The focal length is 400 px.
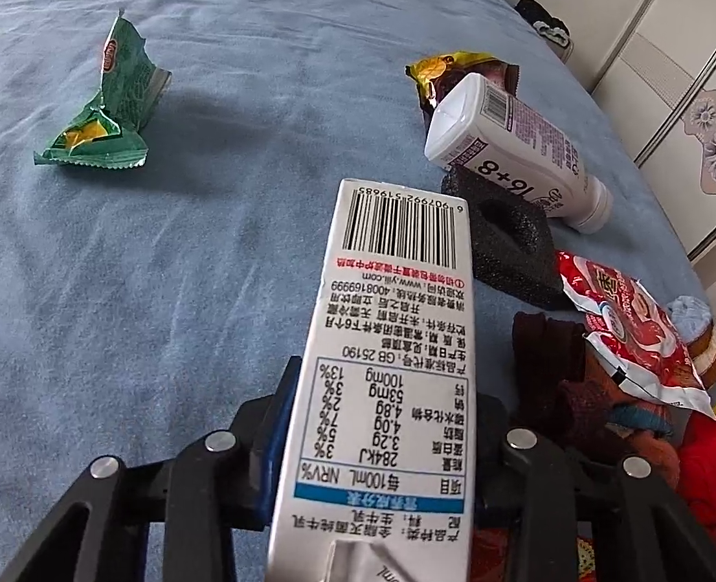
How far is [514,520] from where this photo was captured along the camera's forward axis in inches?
2.50

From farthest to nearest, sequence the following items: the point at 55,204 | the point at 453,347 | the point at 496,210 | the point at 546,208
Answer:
the point at 546,208 → the point at 496,210 → the point at 55,204 → the point at 453,347

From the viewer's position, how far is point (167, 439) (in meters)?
0.111

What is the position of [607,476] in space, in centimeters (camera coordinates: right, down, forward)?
(5.0, 3.9, 6.3)

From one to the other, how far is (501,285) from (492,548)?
123 mm

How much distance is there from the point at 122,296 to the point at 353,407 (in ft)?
0.349

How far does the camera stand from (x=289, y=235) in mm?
170

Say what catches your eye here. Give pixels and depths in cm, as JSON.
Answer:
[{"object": "blue bed", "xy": [45, 289], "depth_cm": 12.2}, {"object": "white milk carton", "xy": [388, 410], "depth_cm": 7.7}, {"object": "green wrapper", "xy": [109, 107], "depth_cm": 15.4}]

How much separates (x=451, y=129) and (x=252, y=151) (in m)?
0.107

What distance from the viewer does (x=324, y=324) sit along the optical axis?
3.37 inches

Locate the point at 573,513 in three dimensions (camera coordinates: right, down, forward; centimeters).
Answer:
(3.6, 3.9, 5.3)

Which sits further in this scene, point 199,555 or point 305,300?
point 305,300

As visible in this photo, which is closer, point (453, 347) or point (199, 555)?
point (199, 555)

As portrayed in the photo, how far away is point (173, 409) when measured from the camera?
0.116 metres

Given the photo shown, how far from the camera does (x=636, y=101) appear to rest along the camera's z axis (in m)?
1.385

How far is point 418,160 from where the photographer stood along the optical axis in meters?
0.233

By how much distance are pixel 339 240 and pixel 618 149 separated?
0.489 meters

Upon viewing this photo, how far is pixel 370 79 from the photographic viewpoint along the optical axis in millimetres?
285
